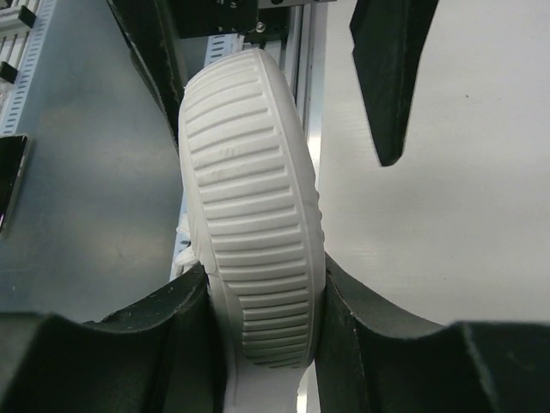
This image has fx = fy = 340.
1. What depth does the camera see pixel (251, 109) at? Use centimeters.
Somewhere near 8.8 centimeters.
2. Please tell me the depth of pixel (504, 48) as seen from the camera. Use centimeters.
That's 35.1 centimeters.
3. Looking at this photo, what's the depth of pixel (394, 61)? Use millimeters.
It's 121 millimeters away.
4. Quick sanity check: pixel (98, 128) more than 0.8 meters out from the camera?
no
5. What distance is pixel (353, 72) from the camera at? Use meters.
Depth: 0.398 meters.
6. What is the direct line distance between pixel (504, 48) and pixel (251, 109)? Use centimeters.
I'd say 39.0 centimeters.
